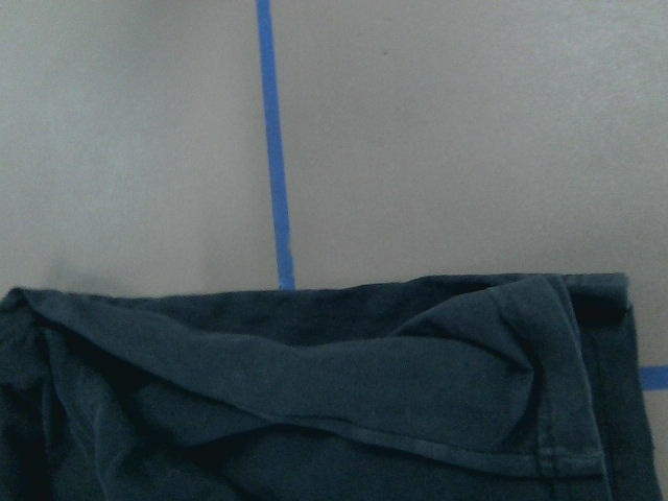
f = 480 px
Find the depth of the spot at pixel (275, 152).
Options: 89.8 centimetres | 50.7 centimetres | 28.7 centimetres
28.7 centimetres
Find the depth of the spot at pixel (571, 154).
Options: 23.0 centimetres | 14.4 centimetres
23.0 centimetres
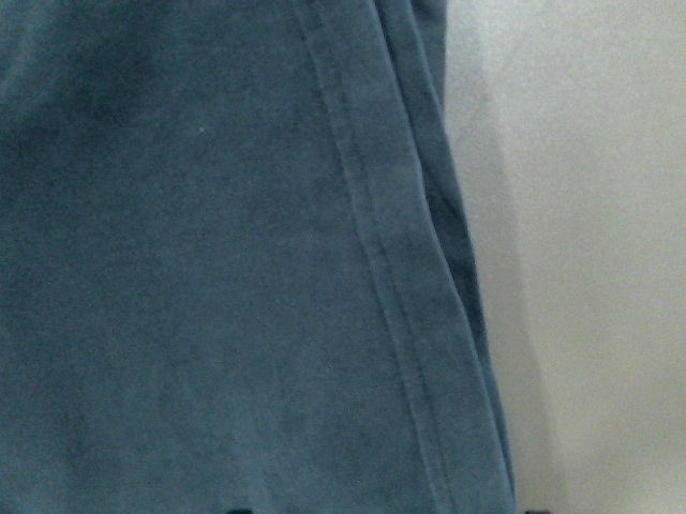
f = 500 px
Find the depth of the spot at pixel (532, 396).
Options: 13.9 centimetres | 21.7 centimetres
13.9 centimetres
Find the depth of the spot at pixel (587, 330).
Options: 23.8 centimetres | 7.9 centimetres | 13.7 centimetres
13.7 centimetres
